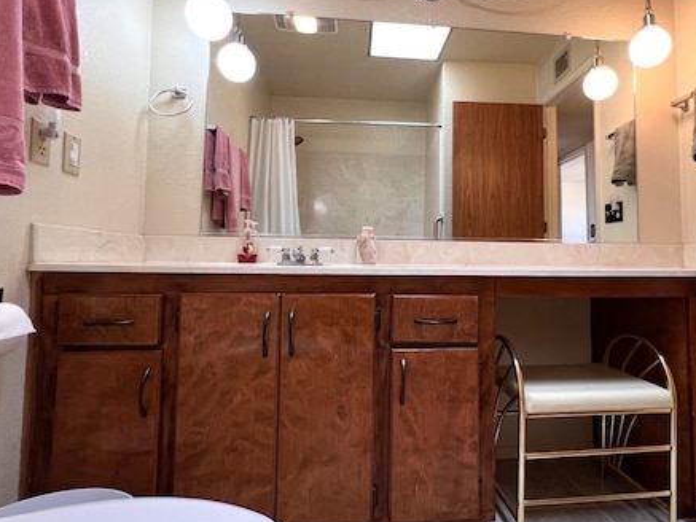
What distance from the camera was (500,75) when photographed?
190 cm

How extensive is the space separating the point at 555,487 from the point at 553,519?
0.69ft

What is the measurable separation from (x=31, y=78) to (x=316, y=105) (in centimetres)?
104

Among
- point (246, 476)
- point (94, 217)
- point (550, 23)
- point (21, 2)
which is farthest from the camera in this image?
point (550, 23)

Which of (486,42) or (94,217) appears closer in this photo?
(94,217)

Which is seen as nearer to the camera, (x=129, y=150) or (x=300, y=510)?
(x=300, y=510)

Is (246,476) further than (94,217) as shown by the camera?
No

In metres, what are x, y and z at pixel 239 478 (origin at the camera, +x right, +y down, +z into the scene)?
(-0.28, 0.59, 1.30)

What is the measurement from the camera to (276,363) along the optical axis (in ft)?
4.28

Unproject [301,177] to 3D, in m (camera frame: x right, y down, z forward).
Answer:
(-0.18, -0.36, 1.91)

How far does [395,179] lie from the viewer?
6.23 ft

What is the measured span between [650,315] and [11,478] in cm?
199

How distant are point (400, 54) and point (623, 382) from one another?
1.55m

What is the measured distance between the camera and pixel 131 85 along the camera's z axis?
1748mm

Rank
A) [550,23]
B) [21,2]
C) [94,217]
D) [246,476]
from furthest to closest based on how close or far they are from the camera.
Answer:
1. [550,23]
2. [94,217]
3. [246,476]
4. [21,2]

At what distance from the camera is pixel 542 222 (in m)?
1.89

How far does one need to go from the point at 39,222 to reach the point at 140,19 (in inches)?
37.8

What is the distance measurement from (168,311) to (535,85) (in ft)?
5.65

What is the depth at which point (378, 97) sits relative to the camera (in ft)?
6.25

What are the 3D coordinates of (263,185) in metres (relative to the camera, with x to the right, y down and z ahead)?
(-0.34, -0.32, 1.91)

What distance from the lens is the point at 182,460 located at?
1304 mm

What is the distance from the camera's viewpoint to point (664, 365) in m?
1.33

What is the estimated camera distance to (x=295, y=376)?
131 centimetres
